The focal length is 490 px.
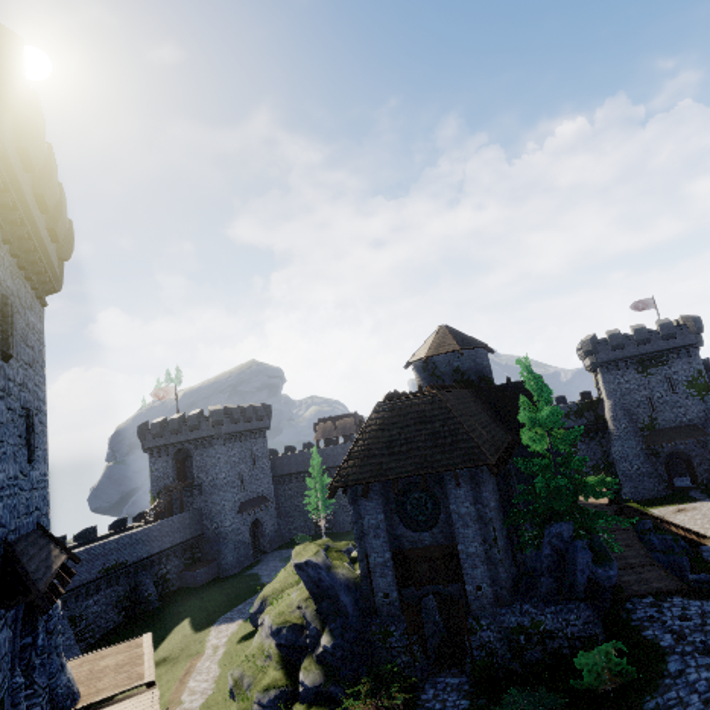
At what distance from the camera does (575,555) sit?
1835cm

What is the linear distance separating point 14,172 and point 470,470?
17.8 m

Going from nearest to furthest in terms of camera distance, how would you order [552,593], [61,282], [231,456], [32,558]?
[32,558]
[552,593]
[61,282]
[231,456]

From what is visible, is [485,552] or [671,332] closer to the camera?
[485,552]

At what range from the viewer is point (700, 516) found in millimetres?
39213

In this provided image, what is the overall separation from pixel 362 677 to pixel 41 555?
11415 mm

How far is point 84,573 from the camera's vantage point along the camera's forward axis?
141 ft

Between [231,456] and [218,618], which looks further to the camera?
[231,456]

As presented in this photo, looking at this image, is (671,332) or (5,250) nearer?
(5,250)

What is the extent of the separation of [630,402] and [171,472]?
51145mm

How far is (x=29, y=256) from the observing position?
1598 cm

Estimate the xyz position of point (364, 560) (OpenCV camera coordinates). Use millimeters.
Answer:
(506, 8496, 21451)

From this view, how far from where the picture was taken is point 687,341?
158 ft

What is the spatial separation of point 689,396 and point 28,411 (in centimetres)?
5532

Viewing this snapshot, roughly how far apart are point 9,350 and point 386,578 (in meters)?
15.7

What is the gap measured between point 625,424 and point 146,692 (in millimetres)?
48343

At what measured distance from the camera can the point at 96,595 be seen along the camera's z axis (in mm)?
44288

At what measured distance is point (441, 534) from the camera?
20.4 m

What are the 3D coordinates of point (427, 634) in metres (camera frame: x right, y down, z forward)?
(3.20, 11.64, 21.61)

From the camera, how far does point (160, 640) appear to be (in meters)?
40.2

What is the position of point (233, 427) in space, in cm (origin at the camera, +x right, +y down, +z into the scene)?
(-1373, 809, 5844)

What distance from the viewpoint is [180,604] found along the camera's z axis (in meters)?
47.0

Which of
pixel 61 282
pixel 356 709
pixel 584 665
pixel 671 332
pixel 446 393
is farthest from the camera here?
pixel 671 332
